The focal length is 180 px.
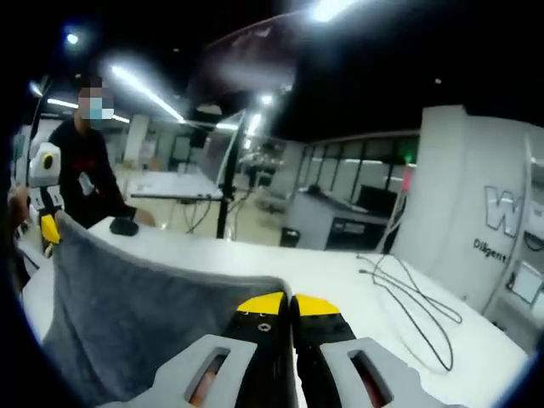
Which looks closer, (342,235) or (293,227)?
(342,235)

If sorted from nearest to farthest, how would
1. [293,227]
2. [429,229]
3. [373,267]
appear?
[373,267] < [429,229] < [293,227]

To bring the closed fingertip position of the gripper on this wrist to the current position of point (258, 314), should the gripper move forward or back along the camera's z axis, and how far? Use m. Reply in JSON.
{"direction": "back", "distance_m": 0.044}

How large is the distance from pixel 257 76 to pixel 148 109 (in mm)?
5110

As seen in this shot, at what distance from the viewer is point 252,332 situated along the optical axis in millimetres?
65

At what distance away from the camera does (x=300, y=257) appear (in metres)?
0.530

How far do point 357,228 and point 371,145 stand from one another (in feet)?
8.904

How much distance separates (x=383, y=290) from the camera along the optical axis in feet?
1.380

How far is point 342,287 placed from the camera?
411 millimetres

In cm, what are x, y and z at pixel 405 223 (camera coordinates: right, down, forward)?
(166.8, 16.2, 204.9)

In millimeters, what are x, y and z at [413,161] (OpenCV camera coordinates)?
(2469, -965, 2676)

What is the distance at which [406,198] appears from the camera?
6.656 ft

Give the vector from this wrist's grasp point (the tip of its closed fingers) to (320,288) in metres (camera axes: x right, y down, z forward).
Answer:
(0.075, 0.124, 0.263)

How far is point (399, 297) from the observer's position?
1.277 feet

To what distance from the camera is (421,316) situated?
29.8cm

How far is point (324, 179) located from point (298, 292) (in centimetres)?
528.0

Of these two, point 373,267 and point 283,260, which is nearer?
point 283,260

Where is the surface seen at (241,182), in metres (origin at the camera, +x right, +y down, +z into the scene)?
(-0.990, -0.715, 4.245)

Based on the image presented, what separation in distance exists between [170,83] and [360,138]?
16.681 feet

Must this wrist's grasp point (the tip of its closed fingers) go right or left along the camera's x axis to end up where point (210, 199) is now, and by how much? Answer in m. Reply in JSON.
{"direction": "left", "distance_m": 0.209}

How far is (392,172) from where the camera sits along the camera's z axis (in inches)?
124.95

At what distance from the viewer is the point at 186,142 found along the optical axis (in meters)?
4.005

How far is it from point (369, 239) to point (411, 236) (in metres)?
0.612

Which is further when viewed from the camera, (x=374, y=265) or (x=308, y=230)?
(x=308, y=230)

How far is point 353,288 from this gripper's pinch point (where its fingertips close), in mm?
359

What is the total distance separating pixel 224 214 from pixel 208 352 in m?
0.641

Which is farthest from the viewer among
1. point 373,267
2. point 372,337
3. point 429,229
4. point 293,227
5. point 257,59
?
point 293,227
